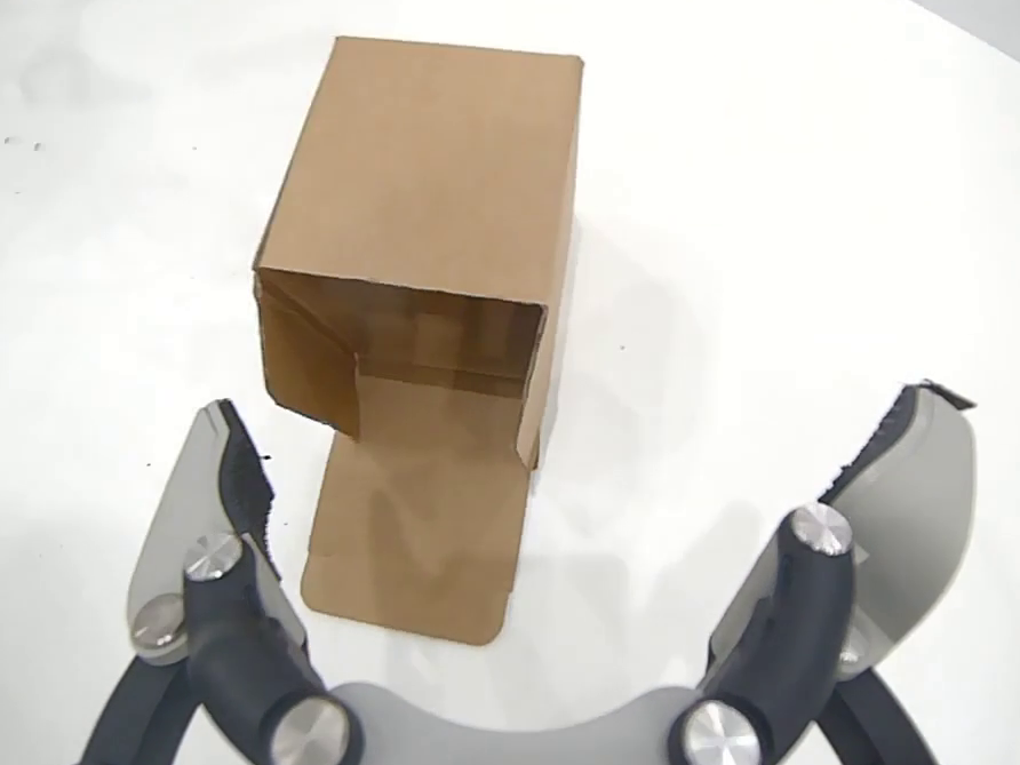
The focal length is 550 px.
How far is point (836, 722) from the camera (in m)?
0.081
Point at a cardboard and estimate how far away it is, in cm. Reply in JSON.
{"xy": [413, 256], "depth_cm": 14.0}
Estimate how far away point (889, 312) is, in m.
0.218
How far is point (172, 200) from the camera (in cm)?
26.7
